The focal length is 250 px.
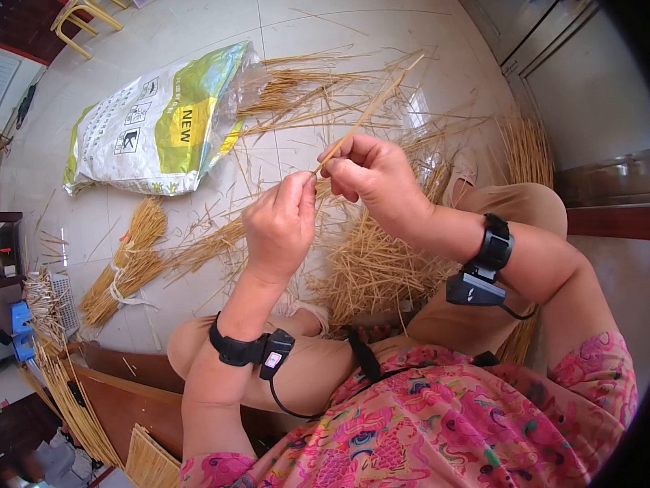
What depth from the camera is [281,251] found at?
0.243 metres

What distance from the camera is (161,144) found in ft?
2.004

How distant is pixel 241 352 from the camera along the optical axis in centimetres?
26.2

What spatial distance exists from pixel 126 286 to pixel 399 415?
0.911 meters

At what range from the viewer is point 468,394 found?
0.614ft

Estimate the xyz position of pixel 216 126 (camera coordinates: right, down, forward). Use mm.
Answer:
(-316, -352, 634)

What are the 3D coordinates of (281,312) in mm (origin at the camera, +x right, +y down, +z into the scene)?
(-118, 190, 668)

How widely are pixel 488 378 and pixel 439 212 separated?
7.32 inches

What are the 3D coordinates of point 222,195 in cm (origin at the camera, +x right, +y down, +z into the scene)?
(-31.5, -15.1, 71.7)

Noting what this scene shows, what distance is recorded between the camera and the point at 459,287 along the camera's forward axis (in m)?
0.227

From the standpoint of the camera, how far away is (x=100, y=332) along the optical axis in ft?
2.590

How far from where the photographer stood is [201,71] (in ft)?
1.846

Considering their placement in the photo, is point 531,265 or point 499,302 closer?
point 531,265

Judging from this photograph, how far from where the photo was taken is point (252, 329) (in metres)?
0.268

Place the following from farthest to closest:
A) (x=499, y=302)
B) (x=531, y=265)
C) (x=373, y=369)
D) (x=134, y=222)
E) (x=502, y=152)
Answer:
(x=134, y=222)
(x=502, y=152)
(x=373, y=369)
(x=499, y=302)
(x=531, y=265)

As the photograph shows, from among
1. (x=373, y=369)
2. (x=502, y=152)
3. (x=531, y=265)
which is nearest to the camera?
(x=531, y=265)

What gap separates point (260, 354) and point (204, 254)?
542 millimetres

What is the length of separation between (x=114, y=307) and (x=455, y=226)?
1.108 m

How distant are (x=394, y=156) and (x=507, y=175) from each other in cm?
65.9

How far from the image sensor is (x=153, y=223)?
671mm

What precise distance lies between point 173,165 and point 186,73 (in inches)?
12.56

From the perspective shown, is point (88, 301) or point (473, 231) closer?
point (473, 231)

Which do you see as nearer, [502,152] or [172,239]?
[502,152]
